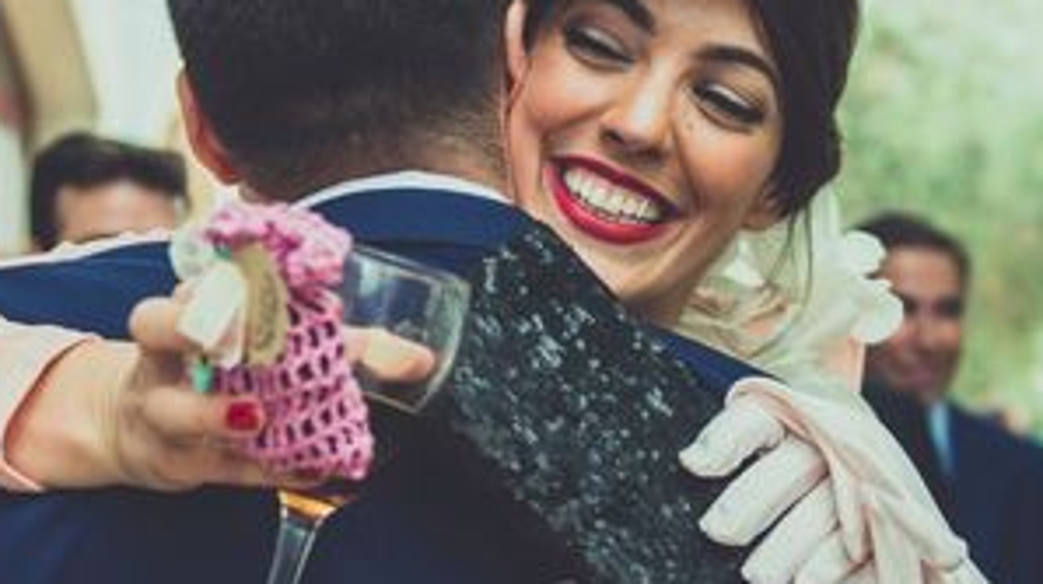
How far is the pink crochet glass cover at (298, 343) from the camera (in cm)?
118.6
